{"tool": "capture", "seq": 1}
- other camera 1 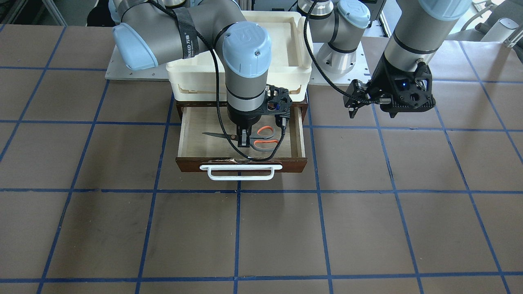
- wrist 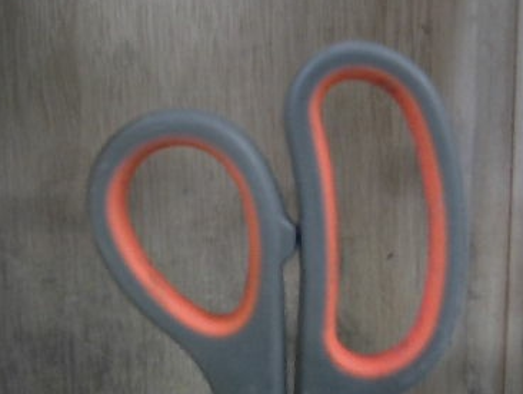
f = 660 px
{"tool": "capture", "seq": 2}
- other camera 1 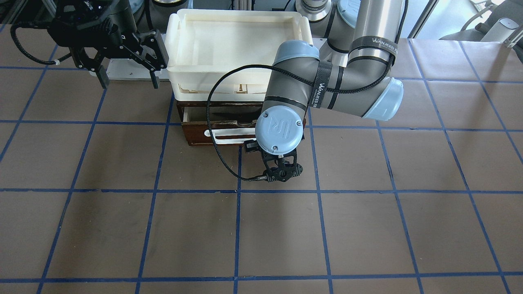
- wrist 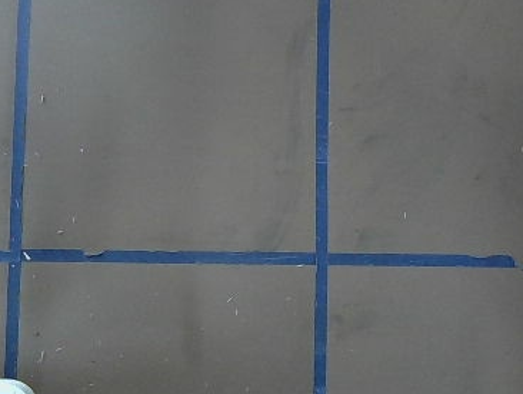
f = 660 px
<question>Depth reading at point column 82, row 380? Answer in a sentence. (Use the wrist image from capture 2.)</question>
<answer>I'd say 51.1 cm.</answer>
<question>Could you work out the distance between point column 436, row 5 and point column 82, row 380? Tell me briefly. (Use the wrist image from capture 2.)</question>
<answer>roughly 41.2 cm</answer>
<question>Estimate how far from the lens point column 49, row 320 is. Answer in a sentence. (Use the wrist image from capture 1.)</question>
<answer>Its depth is about 19.9 cm.</answer>
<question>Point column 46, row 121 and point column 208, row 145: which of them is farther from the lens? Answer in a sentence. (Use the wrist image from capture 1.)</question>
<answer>My answer is point column 46, row 121.</answer>
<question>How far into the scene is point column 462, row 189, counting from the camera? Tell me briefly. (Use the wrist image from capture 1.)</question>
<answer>About 14.3 cm.</answer>
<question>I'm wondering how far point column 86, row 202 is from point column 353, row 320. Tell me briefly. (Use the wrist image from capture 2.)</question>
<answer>Somewhere around 23.2 cm.</answer>
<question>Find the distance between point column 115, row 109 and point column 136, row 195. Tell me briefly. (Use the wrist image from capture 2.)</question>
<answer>Roughly 7.1 cm.</answer>
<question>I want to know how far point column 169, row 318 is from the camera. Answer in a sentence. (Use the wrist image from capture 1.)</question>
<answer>That's 13.9 cm.</answer>
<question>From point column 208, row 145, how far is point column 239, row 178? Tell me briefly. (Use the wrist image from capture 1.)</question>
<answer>roughly 1.0 cm</answer>
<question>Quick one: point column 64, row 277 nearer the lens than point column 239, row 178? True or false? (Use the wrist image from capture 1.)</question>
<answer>False.</answer>
